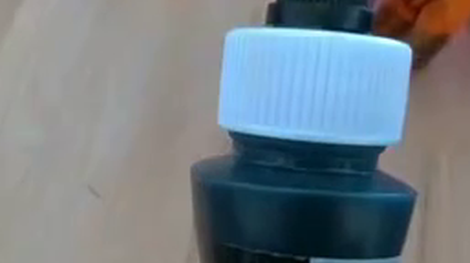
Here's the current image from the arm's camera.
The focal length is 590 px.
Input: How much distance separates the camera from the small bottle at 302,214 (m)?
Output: The range from the camera to the small bottle at 302,214 is 0.074m.
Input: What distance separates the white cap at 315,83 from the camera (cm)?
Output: The estimated depth of the white cap at 315,83 from the camera is 7.5cm.
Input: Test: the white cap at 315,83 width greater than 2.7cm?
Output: nope
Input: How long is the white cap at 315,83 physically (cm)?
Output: Measured end to end, the white cap at 315,83 is approximately 2.5cm.
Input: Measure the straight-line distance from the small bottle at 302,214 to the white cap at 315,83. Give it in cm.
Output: A straight line from the small bottle at 302,214 to the white cap at 315,83 would be 1.7cm long.
